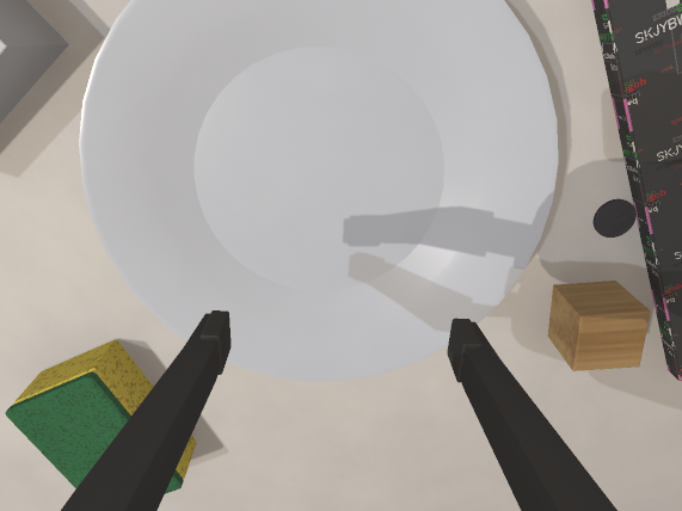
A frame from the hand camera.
Input: Measure the straight-line distance from the plate near (319,155) to the block near (597,325). Use m. Just the number.
Output: 0.160
Input: What distance separates the sponge near (85,410) from the coin near (614,217)? Use m. Just the number.
Output: 0.296
Input: Compute the depth of the coin near (614,217) in camera coordinates. Use m. Just the number.
Output: 0.249
